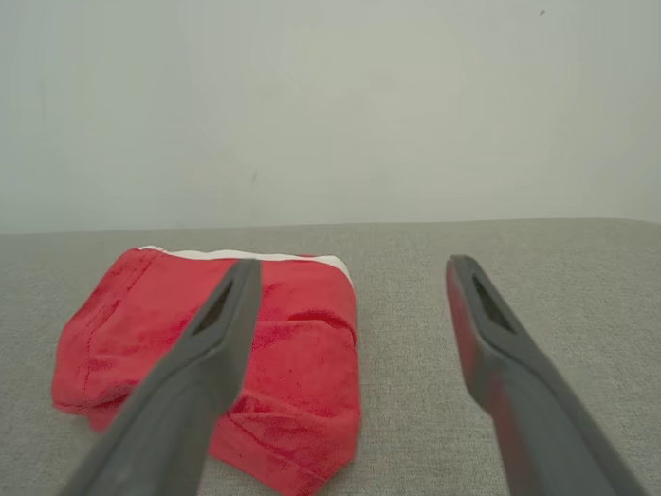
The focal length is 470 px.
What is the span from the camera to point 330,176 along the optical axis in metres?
0.667

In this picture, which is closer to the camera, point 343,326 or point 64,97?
point 343,326

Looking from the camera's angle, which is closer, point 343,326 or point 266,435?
point 266,435

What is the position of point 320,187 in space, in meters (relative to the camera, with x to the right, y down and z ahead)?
(-0.015, -0.088, 0.675)

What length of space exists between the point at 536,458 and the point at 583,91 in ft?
2.135

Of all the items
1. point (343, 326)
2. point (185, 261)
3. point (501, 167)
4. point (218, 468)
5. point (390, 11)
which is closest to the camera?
point (218, 468)

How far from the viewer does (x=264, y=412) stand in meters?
0.208

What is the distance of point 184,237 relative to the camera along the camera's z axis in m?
0.491

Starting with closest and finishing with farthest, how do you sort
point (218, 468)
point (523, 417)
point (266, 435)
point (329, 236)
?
point (523, 417), point (266, 435), point (218, 468), point (329, 236)

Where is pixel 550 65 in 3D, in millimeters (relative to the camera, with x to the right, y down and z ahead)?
(285, -237, 579)

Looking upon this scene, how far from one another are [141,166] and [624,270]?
2.045 feet

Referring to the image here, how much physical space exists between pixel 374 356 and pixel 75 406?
16.3 centimetres

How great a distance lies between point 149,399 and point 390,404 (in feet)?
0.667

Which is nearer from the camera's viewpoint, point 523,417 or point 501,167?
point 523,417

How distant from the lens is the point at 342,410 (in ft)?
0.758

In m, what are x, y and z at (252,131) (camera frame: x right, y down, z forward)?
(-0.106, -0.161, 0.652)

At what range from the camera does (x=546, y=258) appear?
0.392 m

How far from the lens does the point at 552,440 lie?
0.212 feet

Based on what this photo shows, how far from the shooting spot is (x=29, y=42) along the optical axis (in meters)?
0.632

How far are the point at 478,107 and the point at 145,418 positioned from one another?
2.041 feet

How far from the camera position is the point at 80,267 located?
43.0 centimetres

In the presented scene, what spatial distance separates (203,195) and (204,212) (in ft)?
0.088

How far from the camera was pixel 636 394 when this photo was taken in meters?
0.248
